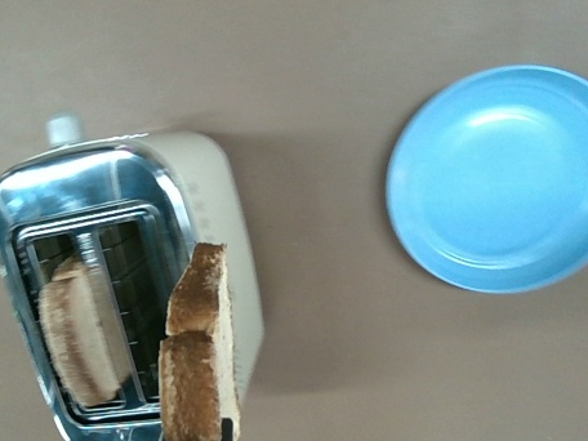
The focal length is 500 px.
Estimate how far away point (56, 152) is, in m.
0.34
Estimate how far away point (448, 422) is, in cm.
53.2
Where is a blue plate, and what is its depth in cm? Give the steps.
Position in the image: (511, 181)
Endpoints: (511, 67), (511, 292)
Size in the image = 292 - 67 = 225 px
Real size ~ 19.9 cm
Depth = focal length * real size / size in the image = 500 * 19.9 / 225 = 44.2 cm
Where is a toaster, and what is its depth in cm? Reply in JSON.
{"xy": [124, 204], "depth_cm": 33.3}
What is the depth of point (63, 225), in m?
0.35
